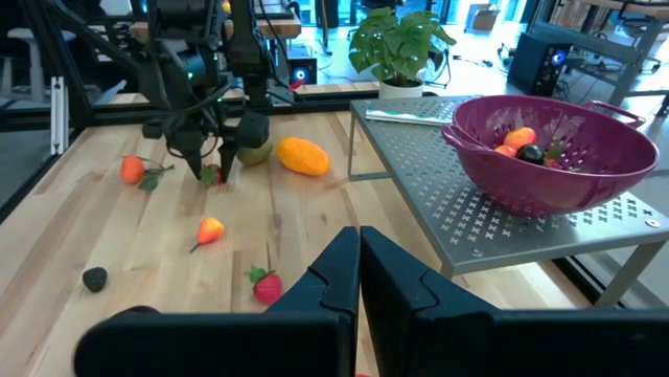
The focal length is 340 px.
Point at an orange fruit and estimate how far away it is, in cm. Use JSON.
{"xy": [131, 165], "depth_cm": 53.9}
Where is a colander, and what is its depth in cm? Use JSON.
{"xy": [607, 150], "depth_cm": 29.4}
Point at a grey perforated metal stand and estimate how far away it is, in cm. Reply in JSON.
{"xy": [484, 239], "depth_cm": 27.4}
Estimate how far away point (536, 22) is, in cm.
330.4
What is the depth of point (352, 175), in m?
0.586
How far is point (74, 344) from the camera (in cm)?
33.4
